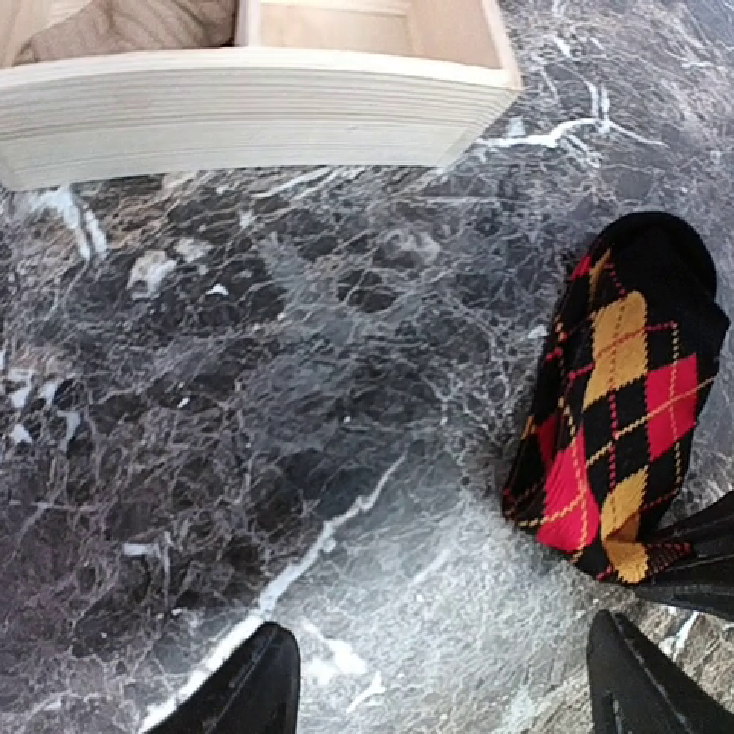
Where should a robot be, right or left of the beige sock at (x=106, y=26), to push it away from the side edge of the picture it's nearest?
A. right
B. left
Answer:
B. left
If you faced the camera, which of your ears, right or left, would be nearer to the beige sock at (x=106, y=26)?
A. right
B. left
Answer:
A. right
